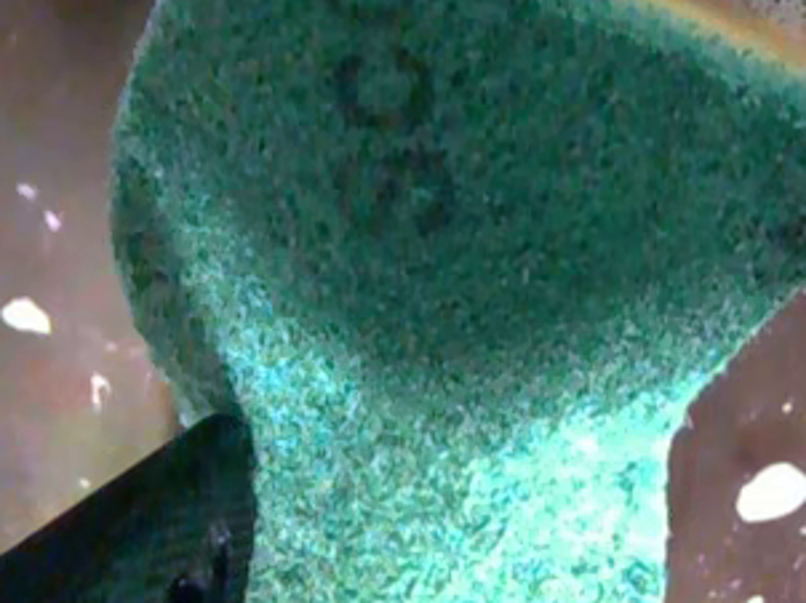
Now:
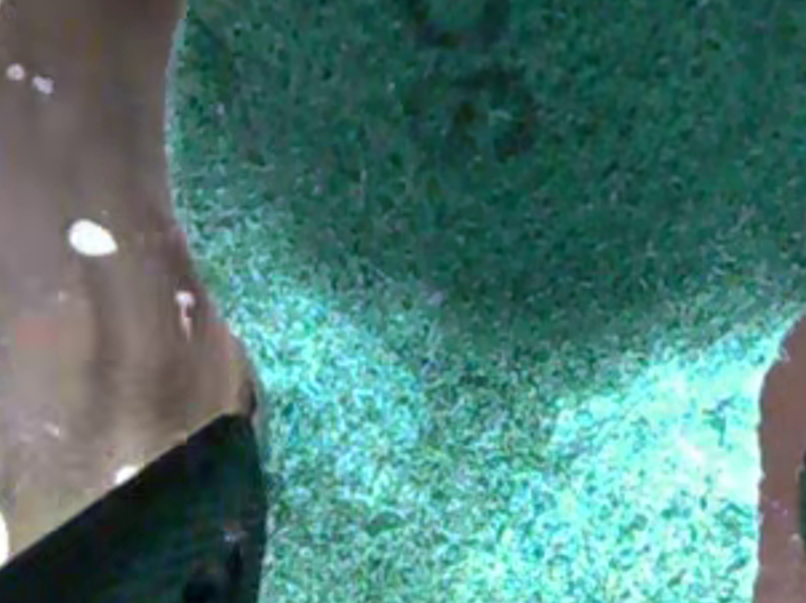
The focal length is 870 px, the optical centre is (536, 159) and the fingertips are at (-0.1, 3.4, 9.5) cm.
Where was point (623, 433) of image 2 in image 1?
[534, 494]
